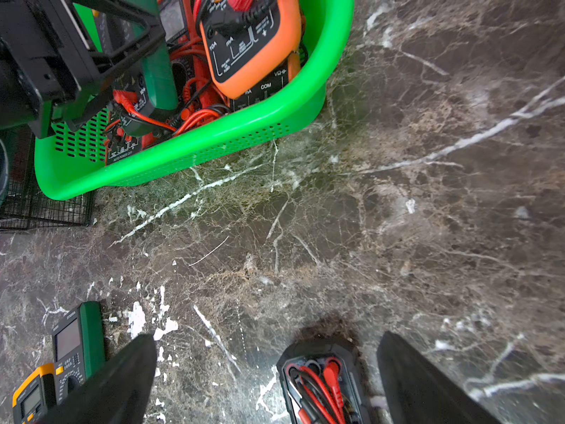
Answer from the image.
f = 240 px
What is the depth value of the point at (173, 206)? Answer: 12.1 inches.
Please compute the straight-line distance between the point at (370, 263) and the point at (341, 113). Answer: 5.3 inches.
Estimate how far from the lens the point at (60, 395) is. Answer: 11.8 inches.
